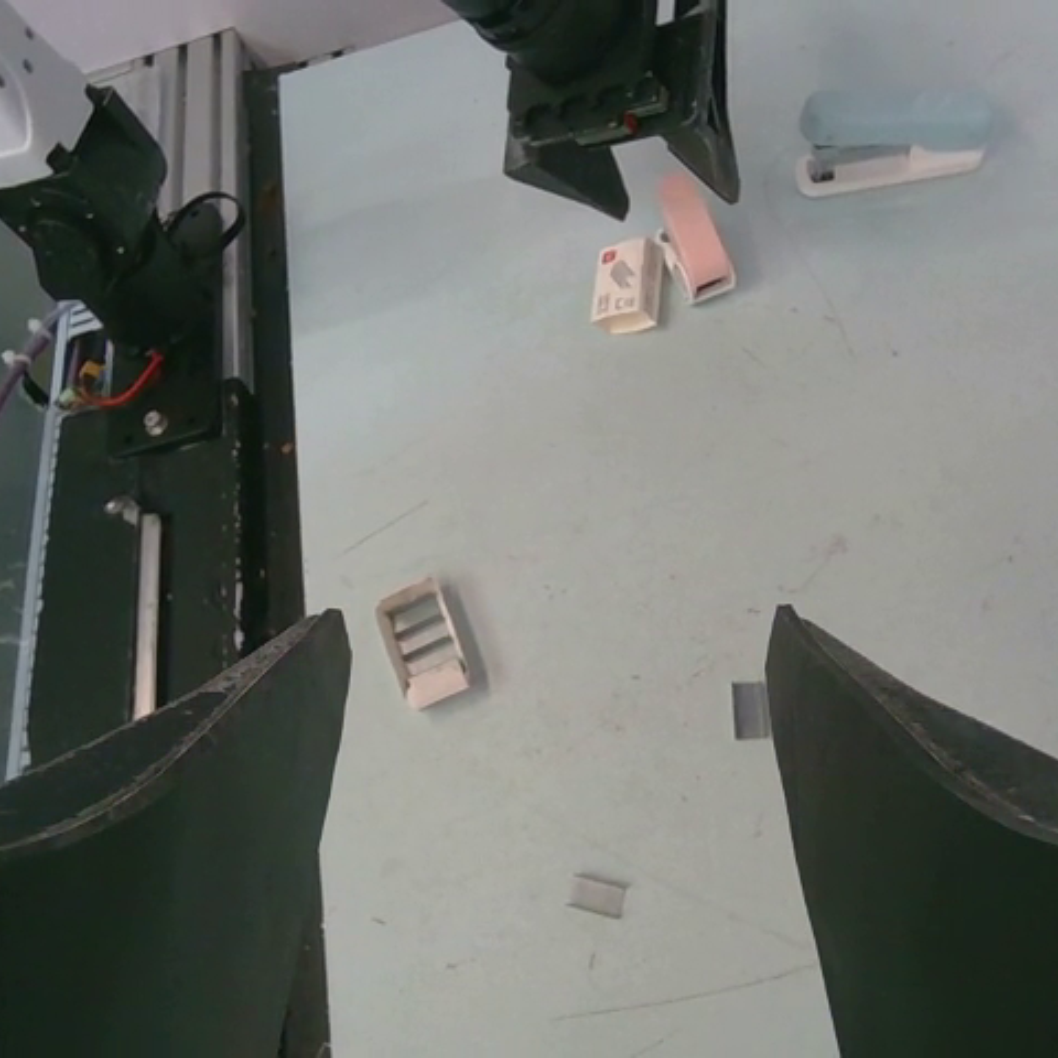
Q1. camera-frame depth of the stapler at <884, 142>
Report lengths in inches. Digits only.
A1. 20.8

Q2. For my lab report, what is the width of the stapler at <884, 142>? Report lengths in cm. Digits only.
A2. 5.0

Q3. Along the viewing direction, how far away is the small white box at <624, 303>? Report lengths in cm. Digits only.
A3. 52.3

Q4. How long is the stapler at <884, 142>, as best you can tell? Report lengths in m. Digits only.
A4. 0.098

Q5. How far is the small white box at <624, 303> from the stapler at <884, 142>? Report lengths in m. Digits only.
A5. 0.172

